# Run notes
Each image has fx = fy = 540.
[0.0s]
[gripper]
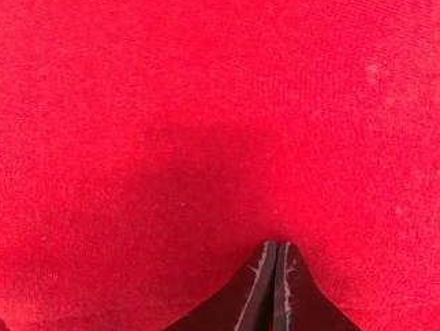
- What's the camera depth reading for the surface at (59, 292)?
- roughly 14.2 centimeters
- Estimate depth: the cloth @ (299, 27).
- roughly 11.9 centimeters
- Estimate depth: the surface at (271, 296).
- roughly 11.2 centimeters
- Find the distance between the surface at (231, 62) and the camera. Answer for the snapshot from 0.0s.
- roughly 12.3 centimeters
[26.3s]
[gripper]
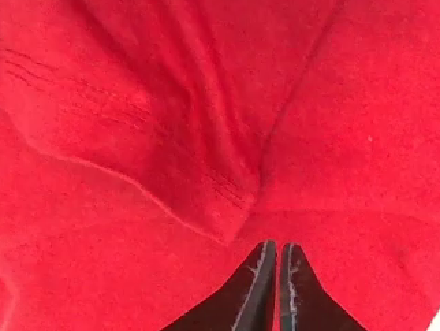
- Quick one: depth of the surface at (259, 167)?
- roughly 19.6 centimeters
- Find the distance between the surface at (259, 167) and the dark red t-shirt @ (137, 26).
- roughly 6.3 centimeters
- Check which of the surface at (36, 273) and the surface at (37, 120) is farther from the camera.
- the surface at (36, 273)
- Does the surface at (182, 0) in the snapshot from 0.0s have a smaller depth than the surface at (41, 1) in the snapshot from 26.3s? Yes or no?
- yes
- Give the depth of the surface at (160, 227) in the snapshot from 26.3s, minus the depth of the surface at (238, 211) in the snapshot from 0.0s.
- 8.0 centimeters
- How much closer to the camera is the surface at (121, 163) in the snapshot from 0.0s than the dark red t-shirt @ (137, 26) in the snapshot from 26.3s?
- 5.2 centimeters
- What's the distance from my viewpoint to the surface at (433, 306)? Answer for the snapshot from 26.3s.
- roughly 20.4 centimeters
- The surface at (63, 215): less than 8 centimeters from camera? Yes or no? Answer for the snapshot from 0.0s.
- no
